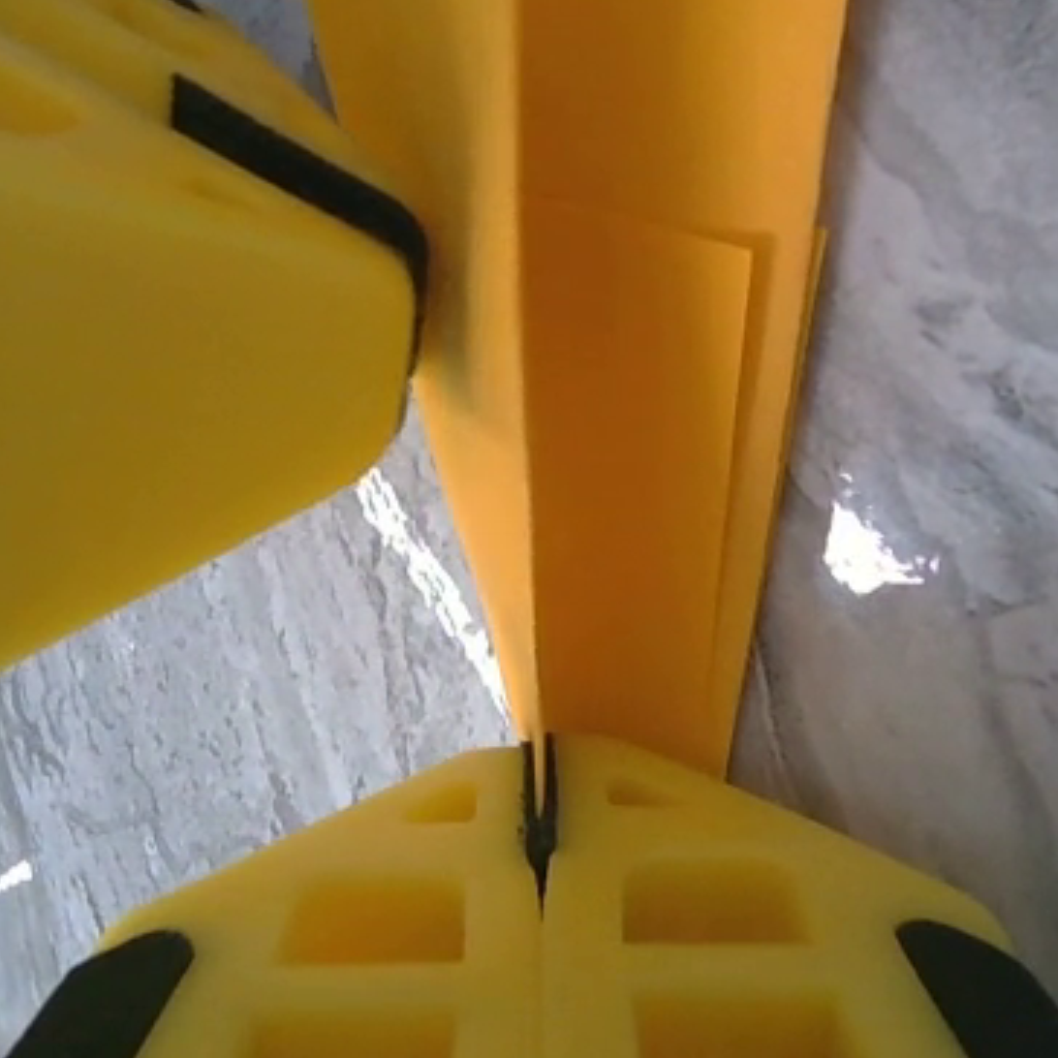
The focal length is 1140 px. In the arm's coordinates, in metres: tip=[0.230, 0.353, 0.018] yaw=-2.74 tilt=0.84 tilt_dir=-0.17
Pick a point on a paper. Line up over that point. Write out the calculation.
Paper: at (640, 111)
Spot straight below the gripper: (581, 782)
Offset right in the picture ≈ 0.012 m
Offset up in the picture ≈ 0.055 m
Picture right, in the arm's axes = (cos(yaw), sin(yaw)) = (cos(-2.74), sin(-2.74)) = (-0.920, -0.391)
Picture up, in the arm's axes = (-sin(yaw), cos(yaw)) = (0.391, -0.920)
Move = offset right × picture right + offset up × picture up = 0.012 × (-0.920, -0.391) + 0.055 × (0.391, -0.920) = (0.010, -0.055) m
Target = tip + move = (0.230, 0.353) + (0.010, -0.055) = (0.240, 0.298) m
Length of the move = √(0.010² + (-0.055)²) = 0.056 m
Lined up before the move (within 0.02 m)? 0.056 ≥ 0.02, so no
